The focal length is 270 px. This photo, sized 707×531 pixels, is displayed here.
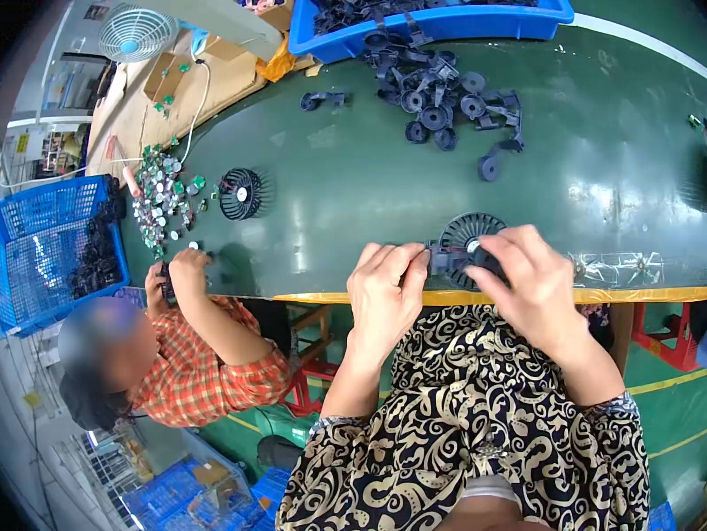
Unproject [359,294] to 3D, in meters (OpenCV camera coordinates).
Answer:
(0.007, 0.030, 0.283)

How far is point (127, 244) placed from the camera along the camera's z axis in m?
0.719

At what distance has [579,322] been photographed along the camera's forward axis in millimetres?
190

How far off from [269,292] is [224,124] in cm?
34.3

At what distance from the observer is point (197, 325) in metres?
0.407

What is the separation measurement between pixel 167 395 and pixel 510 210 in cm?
69.7

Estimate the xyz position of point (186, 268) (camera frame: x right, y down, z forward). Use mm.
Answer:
(-283, 3, 397)

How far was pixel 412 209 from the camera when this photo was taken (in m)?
0.330

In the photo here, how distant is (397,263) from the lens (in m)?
0.273

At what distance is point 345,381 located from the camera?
1.042 feet

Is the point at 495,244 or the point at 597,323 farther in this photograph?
the point at 597,323

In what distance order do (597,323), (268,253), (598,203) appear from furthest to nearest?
(597,323) → (268,253) → (598,203)

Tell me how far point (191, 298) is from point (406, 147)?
1.328 feet

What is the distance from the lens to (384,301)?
26.7cm

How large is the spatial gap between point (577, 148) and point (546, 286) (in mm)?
193

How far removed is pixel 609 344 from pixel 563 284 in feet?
3.243

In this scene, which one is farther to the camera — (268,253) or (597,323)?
(597,323)

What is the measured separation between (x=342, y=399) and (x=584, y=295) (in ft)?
1.124

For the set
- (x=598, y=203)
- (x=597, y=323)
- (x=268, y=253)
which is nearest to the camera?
(x=598, y=203)

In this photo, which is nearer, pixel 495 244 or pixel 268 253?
pixel 495 244

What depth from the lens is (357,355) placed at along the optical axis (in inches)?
11.77

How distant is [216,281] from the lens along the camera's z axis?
19.17 inches

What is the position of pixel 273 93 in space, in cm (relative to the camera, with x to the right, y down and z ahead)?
(-14.1, -29.5, 38.5)
